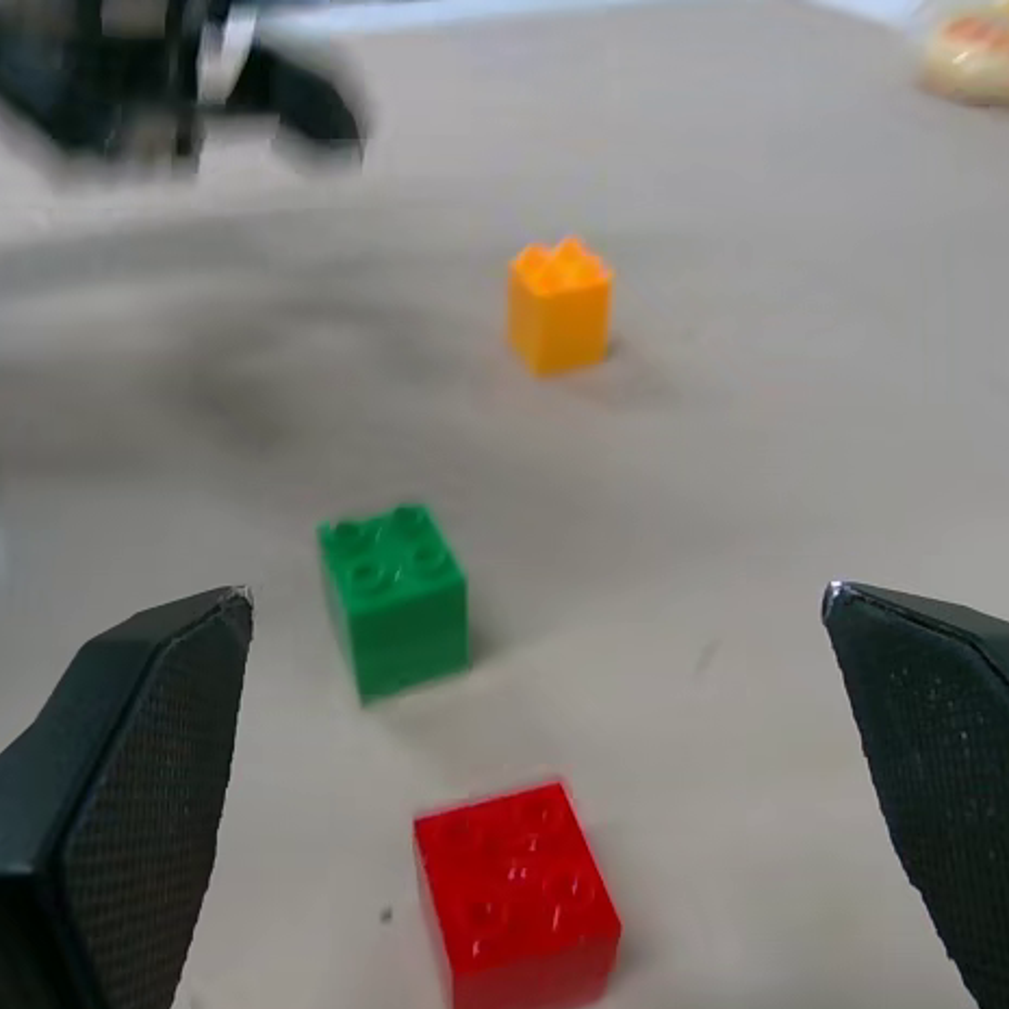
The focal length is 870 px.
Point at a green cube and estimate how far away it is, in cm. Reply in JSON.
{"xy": [398, 597], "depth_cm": 19.7}
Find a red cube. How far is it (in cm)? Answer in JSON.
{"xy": [513, 901], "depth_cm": 14.2}
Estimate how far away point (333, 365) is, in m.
0.340
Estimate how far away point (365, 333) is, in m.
0.358
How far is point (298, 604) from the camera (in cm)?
24.7
